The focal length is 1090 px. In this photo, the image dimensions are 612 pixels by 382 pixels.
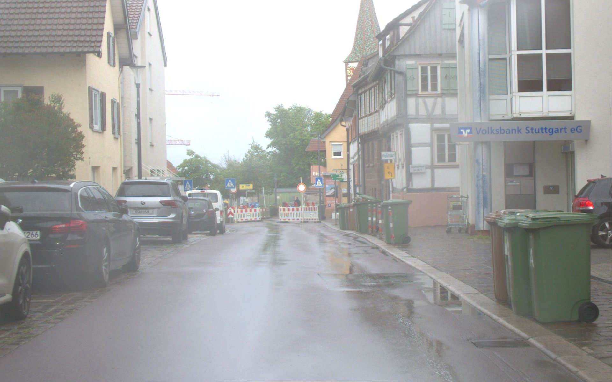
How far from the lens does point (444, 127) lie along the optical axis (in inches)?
1671

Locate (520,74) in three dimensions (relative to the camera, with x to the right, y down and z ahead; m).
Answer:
(5.58, -2.90, 28.13)

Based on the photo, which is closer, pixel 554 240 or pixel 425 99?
pixel 554 240

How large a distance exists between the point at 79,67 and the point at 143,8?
46.9 ft

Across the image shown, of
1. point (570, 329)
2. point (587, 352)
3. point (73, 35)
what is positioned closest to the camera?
point (587, 352)

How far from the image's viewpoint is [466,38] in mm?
37032

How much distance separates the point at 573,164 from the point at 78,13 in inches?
769

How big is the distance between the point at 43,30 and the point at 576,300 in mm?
31668

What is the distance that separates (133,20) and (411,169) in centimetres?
1328

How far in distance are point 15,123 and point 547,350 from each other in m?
23.7

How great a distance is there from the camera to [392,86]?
50.2 meters

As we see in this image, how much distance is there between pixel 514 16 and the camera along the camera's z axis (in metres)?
28.2

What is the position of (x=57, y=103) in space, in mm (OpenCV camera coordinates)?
(-7243, -2433, 32045)

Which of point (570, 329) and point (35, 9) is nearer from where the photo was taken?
point (570, 329)

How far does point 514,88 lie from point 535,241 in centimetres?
1783

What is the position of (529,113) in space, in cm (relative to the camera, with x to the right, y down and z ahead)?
(567, -185, 2749)

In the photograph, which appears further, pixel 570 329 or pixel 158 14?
pixel 158 14

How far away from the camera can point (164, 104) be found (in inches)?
2257

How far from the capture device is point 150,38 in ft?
177

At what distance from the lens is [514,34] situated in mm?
28284

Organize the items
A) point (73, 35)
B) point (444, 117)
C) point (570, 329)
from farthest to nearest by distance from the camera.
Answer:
1. point (444, 117)
2. point (73, 35)
3. point (570, 329)

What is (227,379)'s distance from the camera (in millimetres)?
8059

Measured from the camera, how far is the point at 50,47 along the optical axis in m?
38.3
